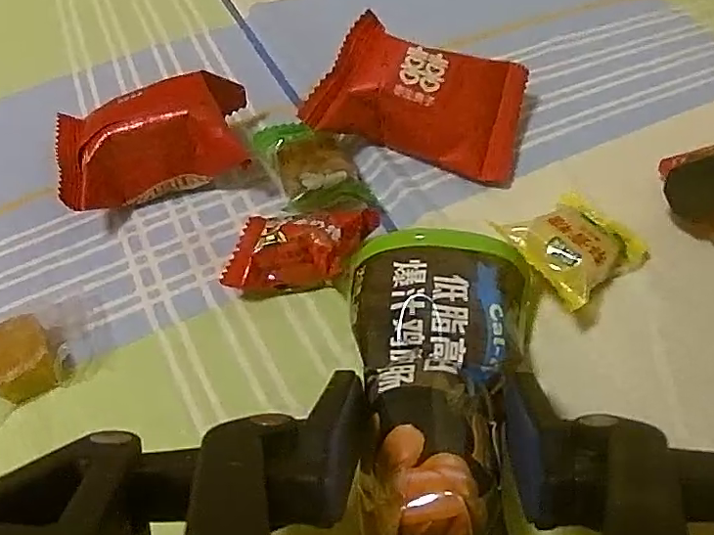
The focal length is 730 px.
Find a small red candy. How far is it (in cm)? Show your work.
Pixel: (448, 111)
Edge pixels: (333, 67), (518, 127)
Apparent span = √((518 - 333)² + (127 - 67)²) = 194 px
Actual span ≈ 6.3 cm
Depth = focal length · actual span / apparent span = 730 · 6.3 / 194 = 23.7 cm
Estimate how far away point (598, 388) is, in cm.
18.2
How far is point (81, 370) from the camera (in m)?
0.18
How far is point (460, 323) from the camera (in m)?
0.16
